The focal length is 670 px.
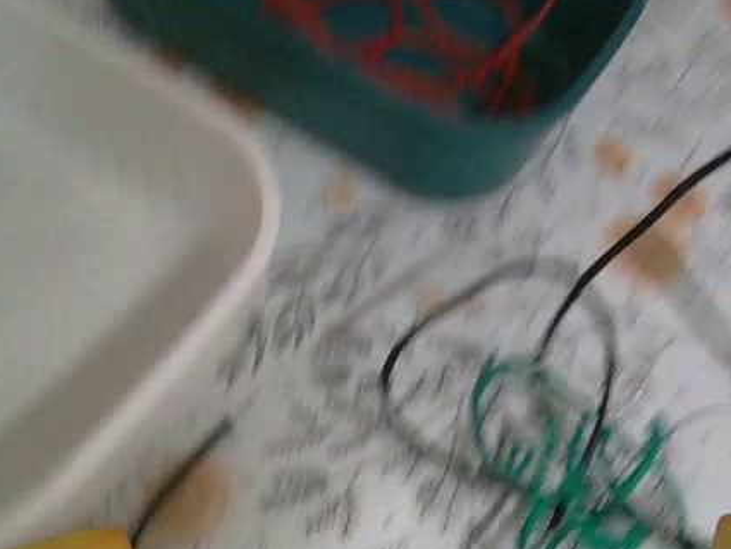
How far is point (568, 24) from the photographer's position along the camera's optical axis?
339 mm

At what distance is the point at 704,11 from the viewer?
0.398 metres

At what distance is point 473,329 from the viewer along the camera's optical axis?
10.63 inches

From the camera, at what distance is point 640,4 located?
11.25 inches

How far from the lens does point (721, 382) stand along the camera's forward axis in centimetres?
27.0

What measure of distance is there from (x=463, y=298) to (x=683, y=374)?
98 millimetres

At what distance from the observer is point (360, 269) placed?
279mm

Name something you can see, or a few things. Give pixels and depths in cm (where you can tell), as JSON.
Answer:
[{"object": "thin black wire", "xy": [678, 186]}, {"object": "tangled green curly wire", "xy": [583, 518]}, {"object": "dark teal plastic tub", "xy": [454, 155], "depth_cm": 25.5}]

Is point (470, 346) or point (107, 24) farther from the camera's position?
point (107, 24)

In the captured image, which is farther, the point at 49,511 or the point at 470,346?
the point at 470,346

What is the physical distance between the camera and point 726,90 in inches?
14.33

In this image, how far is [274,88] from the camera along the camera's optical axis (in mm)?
285

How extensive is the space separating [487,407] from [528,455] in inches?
0.93

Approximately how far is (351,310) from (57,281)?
11.1 cm

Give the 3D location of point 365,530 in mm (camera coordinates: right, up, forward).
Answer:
(0, -88, 226)

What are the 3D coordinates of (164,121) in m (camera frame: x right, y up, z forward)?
(-0.070, 0.053, 0.241)

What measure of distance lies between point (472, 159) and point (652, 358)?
0.372 feet

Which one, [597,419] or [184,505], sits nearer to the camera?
[184,505]
